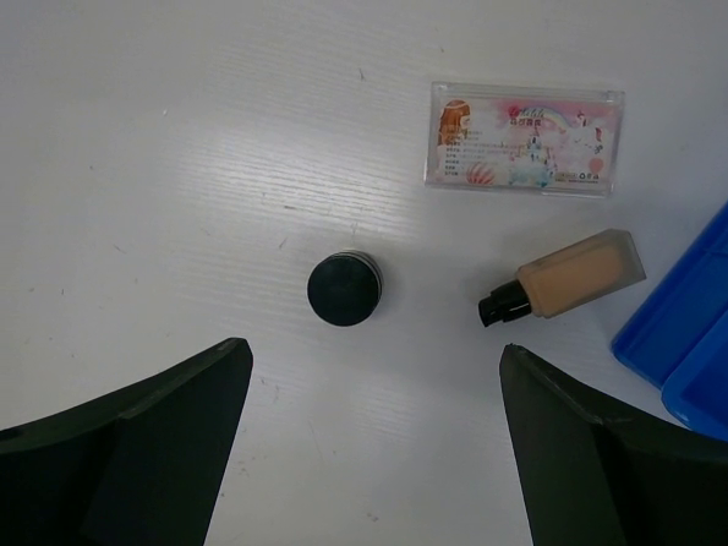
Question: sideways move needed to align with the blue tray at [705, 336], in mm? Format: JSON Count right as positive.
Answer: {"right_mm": 162}

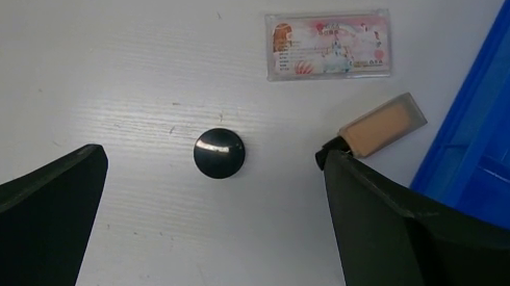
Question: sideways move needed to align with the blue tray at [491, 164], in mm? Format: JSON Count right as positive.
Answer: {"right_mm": 244}

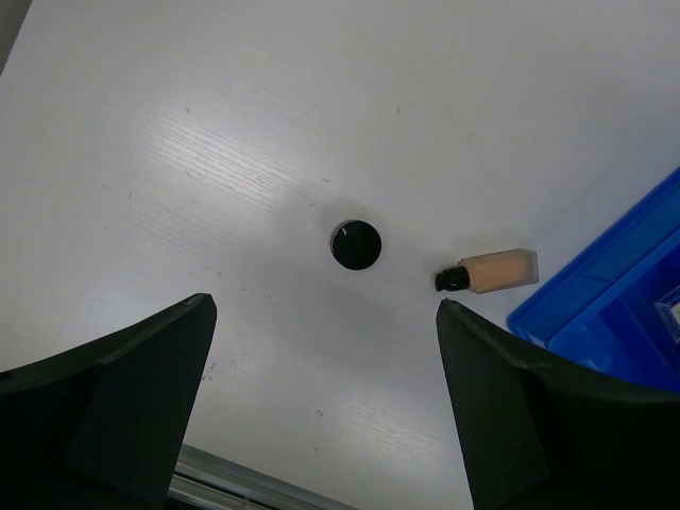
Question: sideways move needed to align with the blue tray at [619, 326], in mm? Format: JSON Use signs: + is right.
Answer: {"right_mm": 302}

